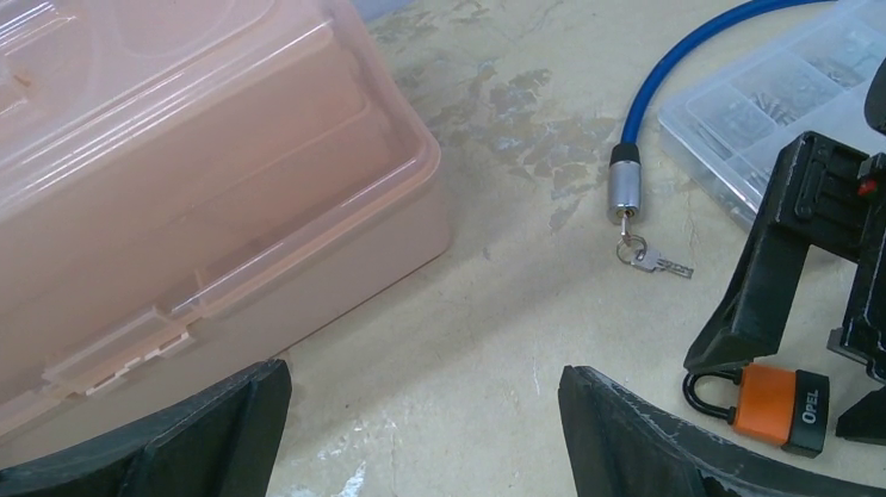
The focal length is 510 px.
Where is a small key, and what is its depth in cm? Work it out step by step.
Position in the image: (648, 261)
Edges: (635, 254), (691, 275)
Span in the image = sqrt((691 - 635)^2 + (275 - 254)^2) = 60 px
Real span ≈ 3.9 cm
Distance from the camera = focal length * real span / span in the image = 510 * 3.9 / 60 = 33.1 cm
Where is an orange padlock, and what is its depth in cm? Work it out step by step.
Position in the image: (781, 411)
Edges: (749, 435), (763, 366)
Span in the image = sqrt((763 - 749)^2 + (435 - 366)^2) = 70 px
Real span ≈ 4.1 cm
Distance from the camera = focal length * real span / span in the image = 510 * 4.1 / 70 = 29.9 cm
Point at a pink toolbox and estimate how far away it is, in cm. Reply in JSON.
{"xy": [187, 143], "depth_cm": 22.9}
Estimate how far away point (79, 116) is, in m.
0.224
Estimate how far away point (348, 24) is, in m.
0.233
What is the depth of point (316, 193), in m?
0.284
